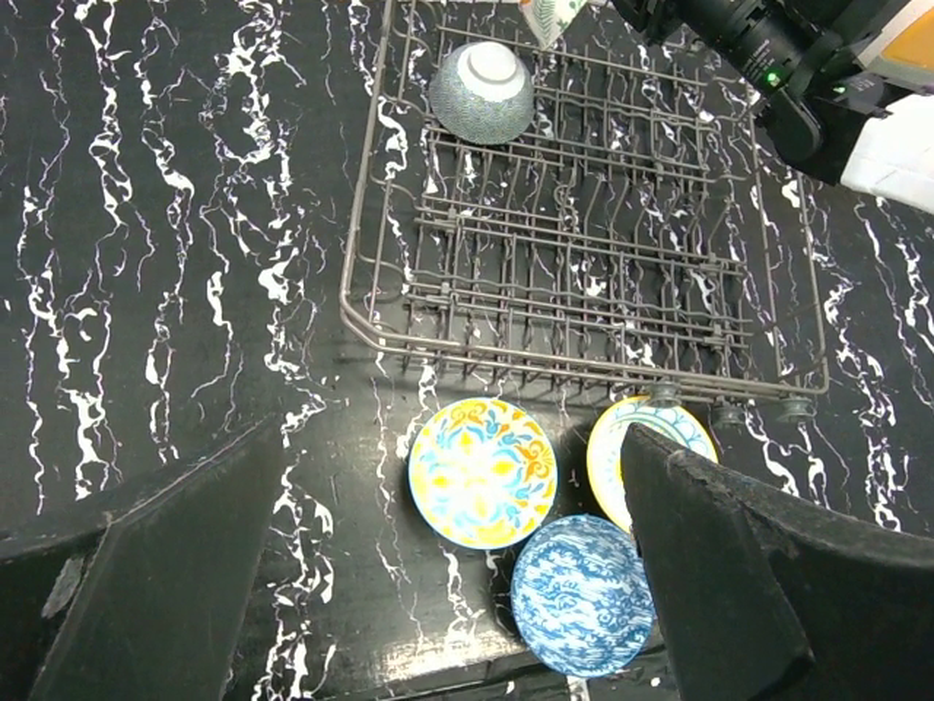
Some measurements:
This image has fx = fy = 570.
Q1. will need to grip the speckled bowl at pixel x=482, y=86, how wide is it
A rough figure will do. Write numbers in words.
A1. eleven centimetres

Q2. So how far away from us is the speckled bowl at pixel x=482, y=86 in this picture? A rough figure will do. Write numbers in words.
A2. fifty-seven centimetres

